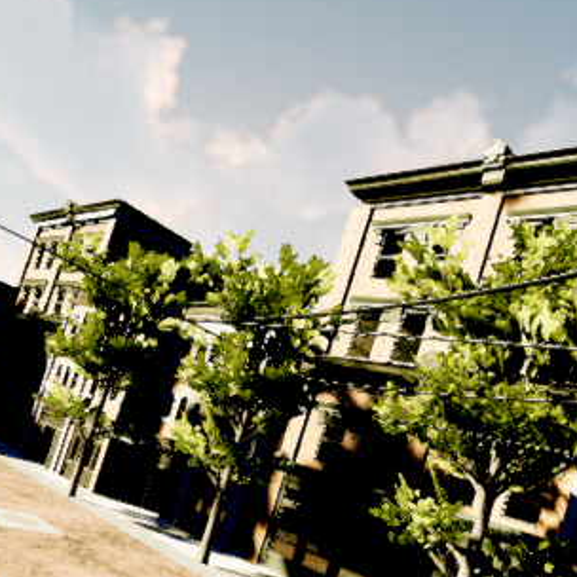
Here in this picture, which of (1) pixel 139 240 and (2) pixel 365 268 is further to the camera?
(1) pixel 139 240

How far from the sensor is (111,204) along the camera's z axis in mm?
34800

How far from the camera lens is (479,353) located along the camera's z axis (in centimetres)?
1387

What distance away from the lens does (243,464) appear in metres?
21.9

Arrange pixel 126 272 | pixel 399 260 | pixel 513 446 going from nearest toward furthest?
pixel 513 446
pixel 399 260
pixel 126 272

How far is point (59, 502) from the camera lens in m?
20.9

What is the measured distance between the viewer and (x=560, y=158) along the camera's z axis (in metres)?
20.1

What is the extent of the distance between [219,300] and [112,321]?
19.2ft

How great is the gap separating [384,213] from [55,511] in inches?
631

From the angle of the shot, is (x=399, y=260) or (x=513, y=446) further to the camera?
(x=399, y=260)

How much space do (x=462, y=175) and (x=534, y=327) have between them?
10.4 meters

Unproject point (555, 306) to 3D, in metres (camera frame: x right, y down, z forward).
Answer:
(5.25, 0.50, 13.01)

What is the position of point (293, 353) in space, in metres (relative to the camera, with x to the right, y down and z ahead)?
(0.08, 2.03, 18.21)

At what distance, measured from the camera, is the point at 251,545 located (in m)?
20.9

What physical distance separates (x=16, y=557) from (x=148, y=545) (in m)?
6.86

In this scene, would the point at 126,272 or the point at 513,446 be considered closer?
the point at 513,446

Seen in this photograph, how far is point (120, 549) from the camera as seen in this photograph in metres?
16.3

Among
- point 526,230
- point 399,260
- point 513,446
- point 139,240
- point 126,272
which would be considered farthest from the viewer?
point 139,240

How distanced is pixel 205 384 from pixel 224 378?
3.03 feet

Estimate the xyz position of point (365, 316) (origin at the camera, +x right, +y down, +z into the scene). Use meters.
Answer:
(2.68, 1.16, 22.75)

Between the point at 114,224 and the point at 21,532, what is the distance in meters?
22.3

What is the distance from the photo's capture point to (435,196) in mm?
23024

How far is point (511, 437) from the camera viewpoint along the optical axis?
41.6ft
